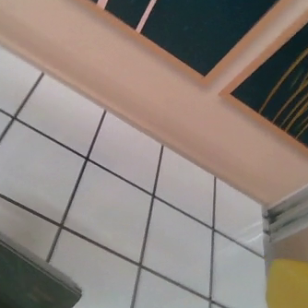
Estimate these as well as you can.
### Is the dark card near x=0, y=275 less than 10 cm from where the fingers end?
nope

